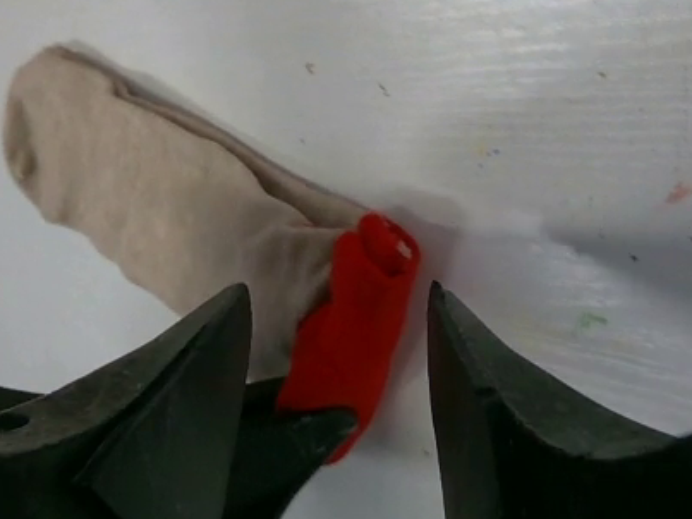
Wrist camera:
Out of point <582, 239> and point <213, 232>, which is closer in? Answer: Point <582, 239>
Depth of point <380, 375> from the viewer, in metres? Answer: 0.201 metres
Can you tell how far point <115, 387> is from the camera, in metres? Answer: 0.091 metres
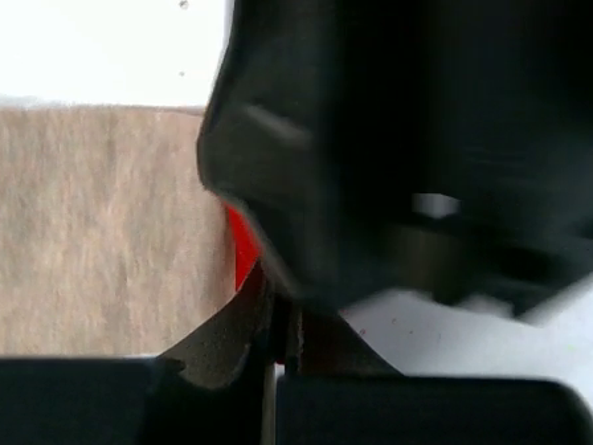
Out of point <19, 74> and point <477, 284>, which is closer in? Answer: Point <477, 284>
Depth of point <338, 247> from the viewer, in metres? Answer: 0.068 metres
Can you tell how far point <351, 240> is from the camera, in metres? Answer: 0.069 metres
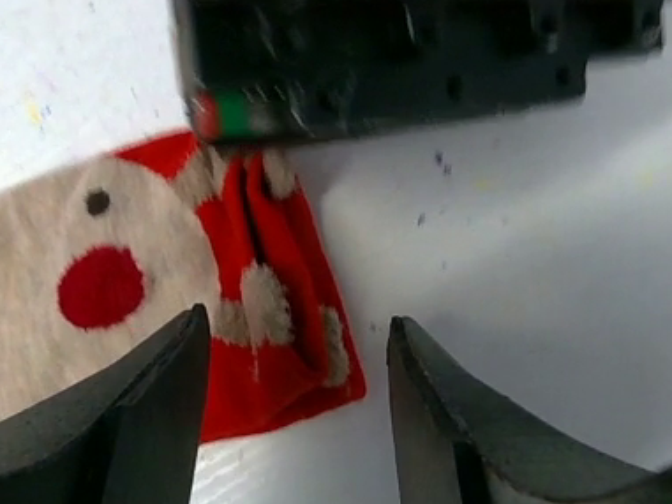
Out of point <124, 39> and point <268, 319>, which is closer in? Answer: Point <268, 319>
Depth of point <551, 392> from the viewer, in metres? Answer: 0.176 metres
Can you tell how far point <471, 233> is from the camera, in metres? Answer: 0.181 metres
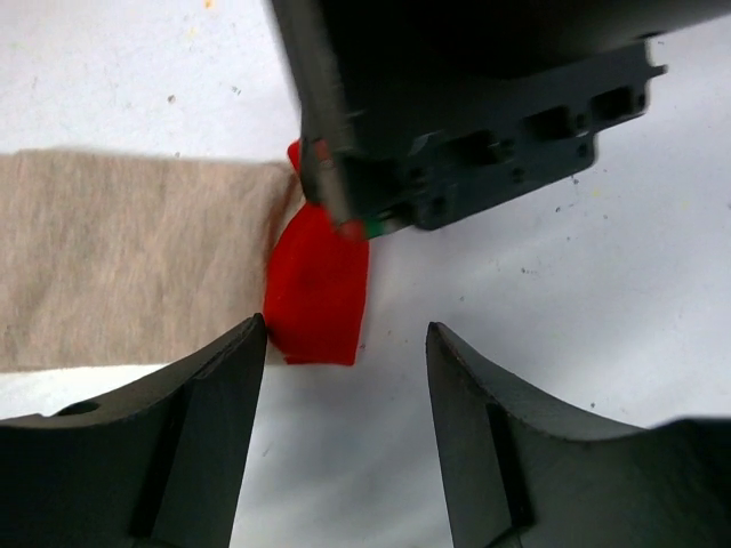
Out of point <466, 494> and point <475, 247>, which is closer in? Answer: Point <466, 494>
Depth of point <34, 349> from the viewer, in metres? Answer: 0.168 metres
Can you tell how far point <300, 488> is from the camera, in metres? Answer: 0.174 metres
